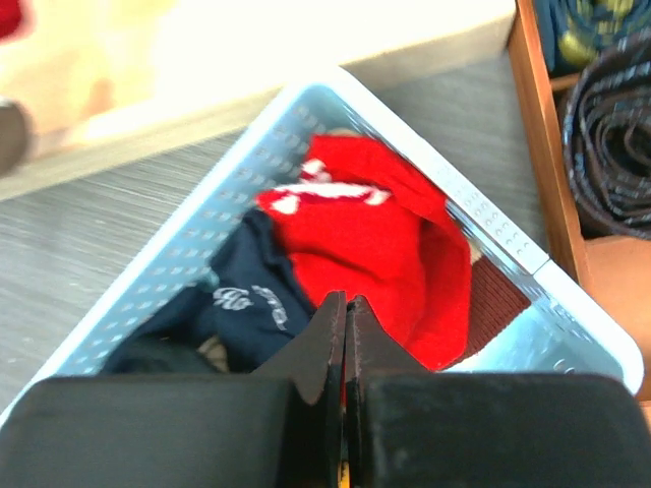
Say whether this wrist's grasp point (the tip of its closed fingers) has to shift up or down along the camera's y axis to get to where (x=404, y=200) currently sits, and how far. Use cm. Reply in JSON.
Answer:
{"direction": "up", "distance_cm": 4.1}

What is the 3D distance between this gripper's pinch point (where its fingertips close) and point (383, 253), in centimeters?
7.5

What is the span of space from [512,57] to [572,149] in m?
0.09

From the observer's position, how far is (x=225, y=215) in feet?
0.85

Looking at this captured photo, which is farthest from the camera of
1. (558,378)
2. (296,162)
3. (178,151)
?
(178,151)

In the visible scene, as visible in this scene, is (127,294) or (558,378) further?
(127,294)

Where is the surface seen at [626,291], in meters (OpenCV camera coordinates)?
(0.178, 0.028, 0.248)

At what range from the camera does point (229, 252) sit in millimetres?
282

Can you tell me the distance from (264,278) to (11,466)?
224mm

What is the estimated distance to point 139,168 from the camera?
0.34 m

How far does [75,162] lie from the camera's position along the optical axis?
1.024ft

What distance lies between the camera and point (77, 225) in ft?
1.14

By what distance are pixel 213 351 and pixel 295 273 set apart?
9.8 cm

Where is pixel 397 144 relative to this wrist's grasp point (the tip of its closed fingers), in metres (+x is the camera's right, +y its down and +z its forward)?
(0.027, -0.066, 0.054)

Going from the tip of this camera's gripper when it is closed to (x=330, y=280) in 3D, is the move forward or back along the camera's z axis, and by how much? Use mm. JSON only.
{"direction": "forward", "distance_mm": 82}

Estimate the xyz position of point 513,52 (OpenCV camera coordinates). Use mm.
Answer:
(112, -114, 255)

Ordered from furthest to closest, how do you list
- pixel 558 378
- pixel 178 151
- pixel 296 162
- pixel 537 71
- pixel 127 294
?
1. pixel 178 151
2. pixel 296 162
3. pixel 127 294
4. pixel 537 71
5. pixel 558 378

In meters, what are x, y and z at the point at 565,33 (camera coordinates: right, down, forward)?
(0.120, -0.106, 0.212)

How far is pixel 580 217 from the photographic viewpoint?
213 millimetres

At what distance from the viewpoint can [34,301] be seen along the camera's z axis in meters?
0.36

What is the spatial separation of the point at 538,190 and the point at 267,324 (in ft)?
0.61

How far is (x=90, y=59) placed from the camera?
34.1cm

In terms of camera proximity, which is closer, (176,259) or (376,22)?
(176,259)

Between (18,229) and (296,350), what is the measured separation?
35.9 centimetres

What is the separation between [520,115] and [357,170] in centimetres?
12.1

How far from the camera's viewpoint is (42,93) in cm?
35.2

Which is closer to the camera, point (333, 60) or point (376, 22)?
point (333, 60)
